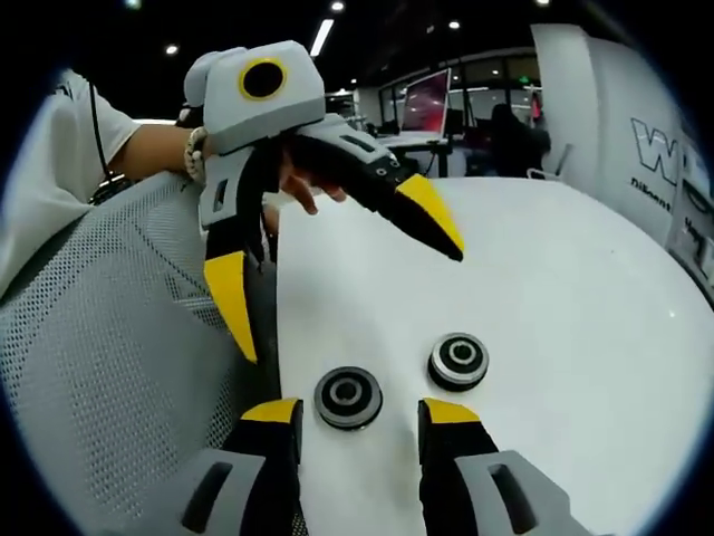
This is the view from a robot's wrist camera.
the spot at pixel (397,480) vs the spot at pixel (232,462) nearer:
spot at pixel (232,462)
the spot at pixel (549,361) vs the spot at pixel (260,102) nearer:
spot at pixel (260,102)
the spot at pixel (252,342) vs the spot at pixel (369,411) nearer:
spot at pixel (252,342)
the spot at pixel (286,246) depth from viewpoint (inches):
13.4
